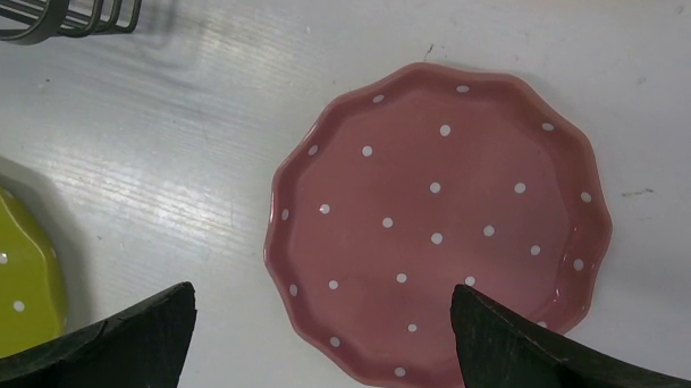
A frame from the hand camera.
Prompt: am I lined up on the dish rack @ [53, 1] to within 2 in
Response: nope

Prompt: Is the yellow-green plate @ [14, 280] on the gripper's right or left side?
Response: left

Prompt: How much further along its pointing direction must the tool tip go to reach the level of the dish rack? [inches]
Response: 3.6 in

